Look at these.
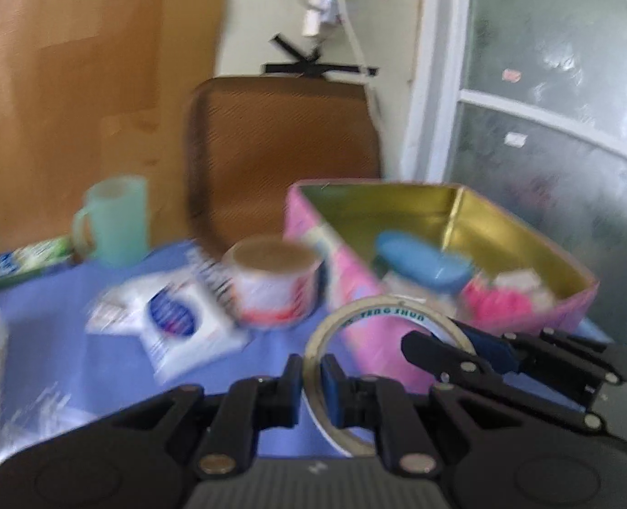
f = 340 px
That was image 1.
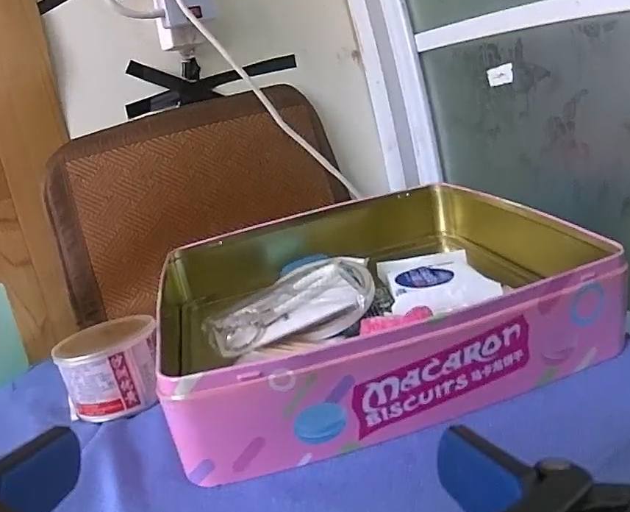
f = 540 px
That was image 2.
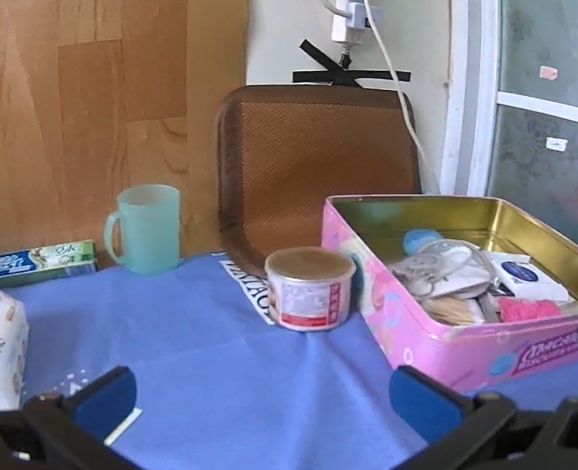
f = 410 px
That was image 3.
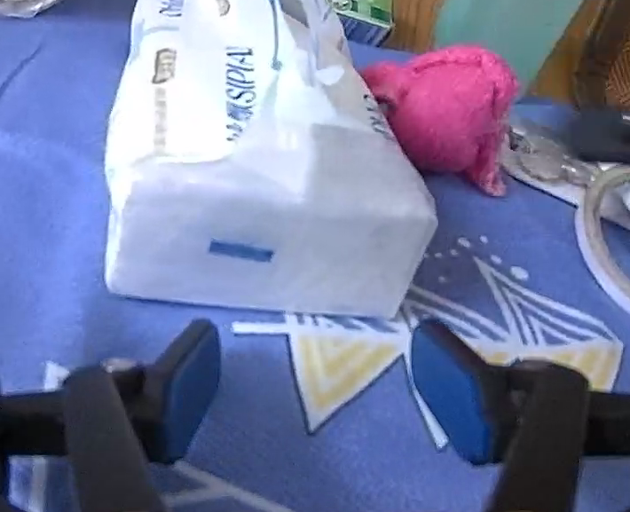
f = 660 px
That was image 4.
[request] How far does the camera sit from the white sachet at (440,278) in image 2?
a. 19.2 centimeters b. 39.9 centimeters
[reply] b
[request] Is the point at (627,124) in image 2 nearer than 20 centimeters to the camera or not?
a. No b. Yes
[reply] a
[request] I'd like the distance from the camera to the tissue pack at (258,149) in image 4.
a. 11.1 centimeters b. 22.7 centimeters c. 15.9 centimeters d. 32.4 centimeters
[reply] c
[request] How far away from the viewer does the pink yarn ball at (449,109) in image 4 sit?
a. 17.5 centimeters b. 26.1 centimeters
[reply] b
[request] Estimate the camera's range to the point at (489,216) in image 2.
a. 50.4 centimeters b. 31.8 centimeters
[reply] a
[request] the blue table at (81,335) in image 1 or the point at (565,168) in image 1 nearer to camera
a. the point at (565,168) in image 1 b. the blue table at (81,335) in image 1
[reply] b
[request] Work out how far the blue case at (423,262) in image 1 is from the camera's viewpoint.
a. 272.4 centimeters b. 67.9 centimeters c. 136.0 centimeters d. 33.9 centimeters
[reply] d
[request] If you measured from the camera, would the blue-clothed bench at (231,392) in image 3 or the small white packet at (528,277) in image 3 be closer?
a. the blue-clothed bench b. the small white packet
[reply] a
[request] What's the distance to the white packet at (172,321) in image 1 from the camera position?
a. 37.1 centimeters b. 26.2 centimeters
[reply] b
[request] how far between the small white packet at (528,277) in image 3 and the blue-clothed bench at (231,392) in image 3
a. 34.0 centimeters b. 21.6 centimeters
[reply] a
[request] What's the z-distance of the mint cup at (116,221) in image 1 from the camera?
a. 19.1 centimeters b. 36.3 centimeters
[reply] b
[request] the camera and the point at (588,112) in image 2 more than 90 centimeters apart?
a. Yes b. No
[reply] b
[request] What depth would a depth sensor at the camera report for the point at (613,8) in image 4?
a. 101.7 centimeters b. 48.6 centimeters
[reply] b
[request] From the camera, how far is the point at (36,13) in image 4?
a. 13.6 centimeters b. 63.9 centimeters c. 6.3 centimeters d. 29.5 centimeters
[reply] d
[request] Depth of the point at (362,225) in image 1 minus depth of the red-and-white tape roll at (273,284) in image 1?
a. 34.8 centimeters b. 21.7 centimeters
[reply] b
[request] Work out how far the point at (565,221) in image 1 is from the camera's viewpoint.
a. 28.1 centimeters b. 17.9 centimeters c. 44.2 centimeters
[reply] c
